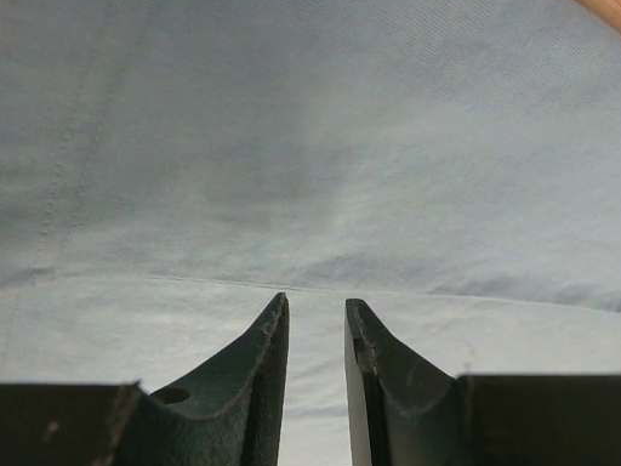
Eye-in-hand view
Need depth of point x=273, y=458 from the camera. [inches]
3.8 in

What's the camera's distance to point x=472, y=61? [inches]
5.3 in

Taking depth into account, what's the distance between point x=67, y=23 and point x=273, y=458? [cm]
10.0 cm

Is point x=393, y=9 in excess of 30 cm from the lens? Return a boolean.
false

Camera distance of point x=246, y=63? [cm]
11.8 cm

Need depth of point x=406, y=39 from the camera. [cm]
12.5 cm

